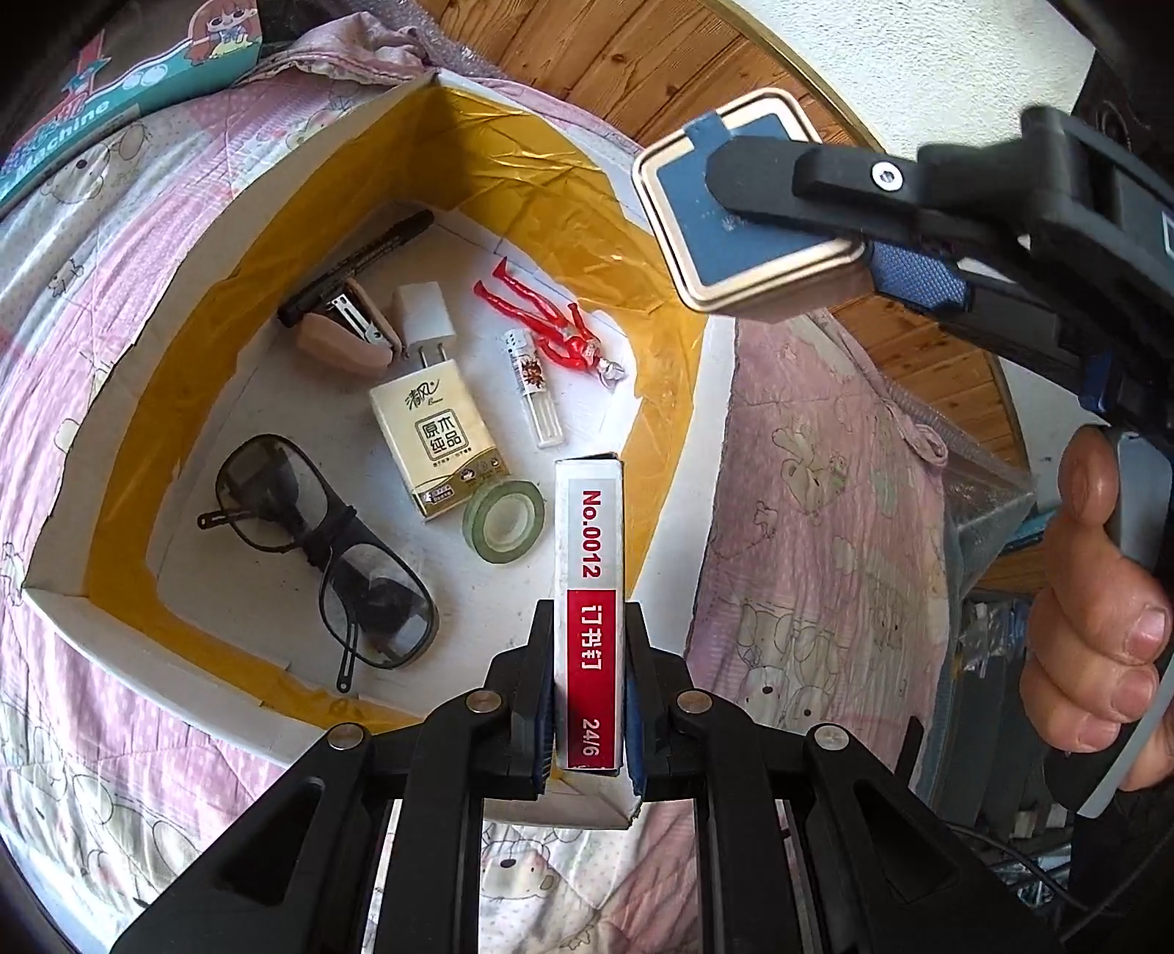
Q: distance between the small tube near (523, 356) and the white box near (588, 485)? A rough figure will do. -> That's roughly 21 cm.
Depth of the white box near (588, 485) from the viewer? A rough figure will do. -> Depth: 9 cm.
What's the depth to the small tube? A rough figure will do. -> Roughly 28 cm.
